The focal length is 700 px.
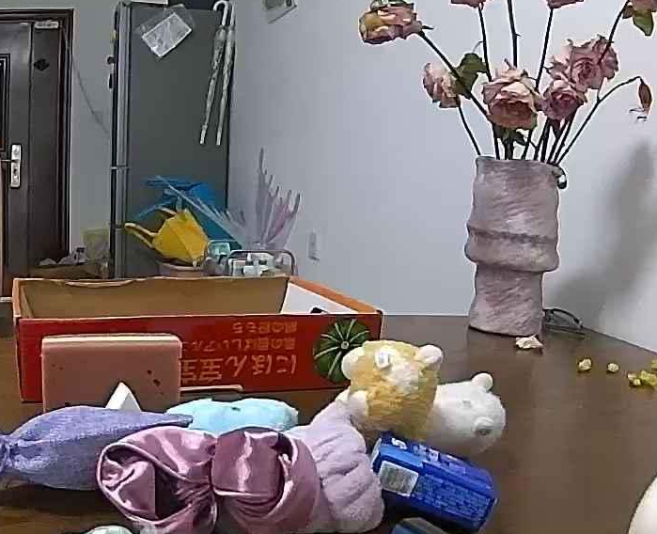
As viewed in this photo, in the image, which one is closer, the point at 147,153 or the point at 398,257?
the point at 398,257

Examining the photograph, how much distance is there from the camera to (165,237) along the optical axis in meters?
2.963

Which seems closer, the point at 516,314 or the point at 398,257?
the point at 516,314

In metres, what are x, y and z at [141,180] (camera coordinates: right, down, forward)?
(-0.865, -0.418, 3.217)

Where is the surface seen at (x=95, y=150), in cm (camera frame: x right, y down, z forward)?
(-162.1, -85.2, 477.1)

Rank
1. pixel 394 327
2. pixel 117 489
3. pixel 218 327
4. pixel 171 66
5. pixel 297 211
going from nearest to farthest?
pixel 117 489 → pixel 218 327 → pixel 394 327 → pixel 297 211 → pixel 171 66

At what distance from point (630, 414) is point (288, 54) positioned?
7.111 feet

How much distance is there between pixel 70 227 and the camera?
477.9 centimetres

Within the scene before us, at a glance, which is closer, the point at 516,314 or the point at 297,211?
the point at 516,314

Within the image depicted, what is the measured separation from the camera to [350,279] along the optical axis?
2.014 metres

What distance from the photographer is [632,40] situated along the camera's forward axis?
97.7cm

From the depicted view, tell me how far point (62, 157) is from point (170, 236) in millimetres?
2221

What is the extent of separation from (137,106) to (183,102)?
22.0 centimetres

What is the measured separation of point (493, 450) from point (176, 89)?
300.4cm

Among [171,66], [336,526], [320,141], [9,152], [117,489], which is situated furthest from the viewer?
[9,152]

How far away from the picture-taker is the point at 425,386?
40.9 centimetres

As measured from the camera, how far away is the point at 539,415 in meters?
0.605

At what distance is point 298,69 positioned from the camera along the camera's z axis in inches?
95.80

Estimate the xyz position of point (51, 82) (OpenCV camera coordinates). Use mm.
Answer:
(-1891, -1353, 4591)

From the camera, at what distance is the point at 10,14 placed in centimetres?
436.8

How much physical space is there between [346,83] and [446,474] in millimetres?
1809

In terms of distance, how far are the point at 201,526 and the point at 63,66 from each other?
16.042ft

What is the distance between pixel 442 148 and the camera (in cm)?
156.0
